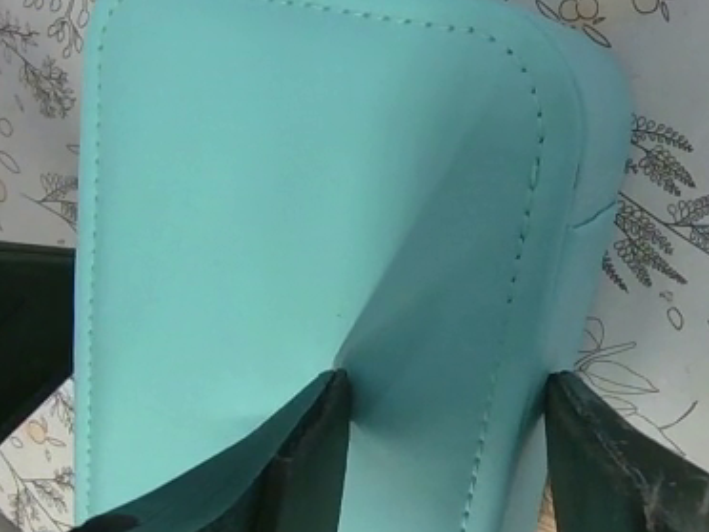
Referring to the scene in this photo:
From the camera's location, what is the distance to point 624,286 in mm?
170

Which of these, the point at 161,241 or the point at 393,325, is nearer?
the point at 393,325

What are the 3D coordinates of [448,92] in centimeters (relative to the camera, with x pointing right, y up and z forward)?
(1.6, 2.9, 12.5)

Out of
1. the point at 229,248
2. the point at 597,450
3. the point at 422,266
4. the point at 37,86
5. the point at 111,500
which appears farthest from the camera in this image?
the point at 37,86

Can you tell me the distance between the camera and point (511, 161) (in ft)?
0.400

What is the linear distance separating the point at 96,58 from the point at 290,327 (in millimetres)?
69

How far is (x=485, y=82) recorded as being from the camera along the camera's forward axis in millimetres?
122

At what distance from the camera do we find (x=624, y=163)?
160 millimetres

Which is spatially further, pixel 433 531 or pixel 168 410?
pixel 168 410

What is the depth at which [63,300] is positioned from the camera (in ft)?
0.674

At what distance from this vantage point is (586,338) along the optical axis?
177mm

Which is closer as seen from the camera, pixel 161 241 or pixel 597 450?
pixel 597 450

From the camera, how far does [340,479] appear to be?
12.8 centimetres

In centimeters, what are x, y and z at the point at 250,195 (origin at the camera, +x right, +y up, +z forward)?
(-2.0, 1.4, 14.9)

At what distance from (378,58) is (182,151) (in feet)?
0.156

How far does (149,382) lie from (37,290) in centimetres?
4.9

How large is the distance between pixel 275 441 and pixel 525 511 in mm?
80

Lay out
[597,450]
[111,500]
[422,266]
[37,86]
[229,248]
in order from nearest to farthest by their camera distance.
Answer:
[597,450], [422,266], [229,248], [111,500], [37,86]

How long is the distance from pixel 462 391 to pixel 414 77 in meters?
0.056

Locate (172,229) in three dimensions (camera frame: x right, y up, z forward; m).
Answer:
(-0.037, 0.007, 0.161)

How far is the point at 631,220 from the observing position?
16.6 cm

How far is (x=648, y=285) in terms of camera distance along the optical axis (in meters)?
0.167

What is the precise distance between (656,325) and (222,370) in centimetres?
9.9
